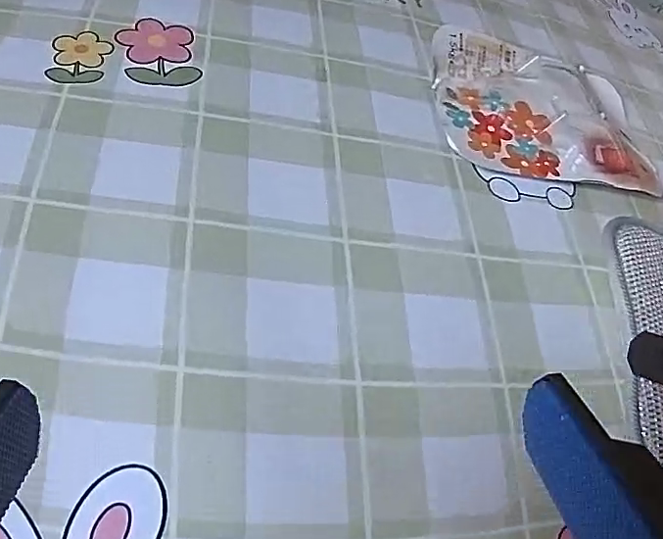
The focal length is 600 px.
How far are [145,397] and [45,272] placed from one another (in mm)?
60

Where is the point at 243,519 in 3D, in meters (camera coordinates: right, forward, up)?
(-0.027, 0.184, -0.082)

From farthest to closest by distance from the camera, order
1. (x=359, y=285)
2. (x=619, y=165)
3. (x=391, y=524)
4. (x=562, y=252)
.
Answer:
(x=619, y=165) → (x=562, y=252) → (x=359, y=285) → (x=391, y=524)

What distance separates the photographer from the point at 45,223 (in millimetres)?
215

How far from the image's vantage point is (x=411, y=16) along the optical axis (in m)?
0.374

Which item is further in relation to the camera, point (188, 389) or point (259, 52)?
point (259, 52)

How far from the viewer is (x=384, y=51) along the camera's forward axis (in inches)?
13.47

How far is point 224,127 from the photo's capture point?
0.270 meters

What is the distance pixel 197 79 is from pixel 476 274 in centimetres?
16.3

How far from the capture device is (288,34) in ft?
1.057

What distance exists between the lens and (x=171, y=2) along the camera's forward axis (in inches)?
12.15

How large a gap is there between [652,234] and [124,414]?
0.913 feet

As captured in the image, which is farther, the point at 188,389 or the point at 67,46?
the point at 67,46

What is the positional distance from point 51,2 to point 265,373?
0.232 m

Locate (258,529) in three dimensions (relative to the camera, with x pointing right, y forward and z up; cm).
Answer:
(-2.2, 18.4, -8.6)

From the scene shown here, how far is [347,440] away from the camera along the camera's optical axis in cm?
21.1

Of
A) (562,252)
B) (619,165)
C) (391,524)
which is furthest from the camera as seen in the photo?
(619,165)

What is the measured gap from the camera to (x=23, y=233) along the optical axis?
0.687 feet

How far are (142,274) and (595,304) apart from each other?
21.7 cm

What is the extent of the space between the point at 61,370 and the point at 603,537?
0.172 m

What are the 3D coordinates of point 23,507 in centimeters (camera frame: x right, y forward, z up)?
(-9.4, 16.2, -7.8)

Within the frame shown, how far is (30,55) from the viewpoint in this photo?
25.6cm

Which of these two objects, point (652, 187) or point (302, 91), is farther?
point (652, 187)
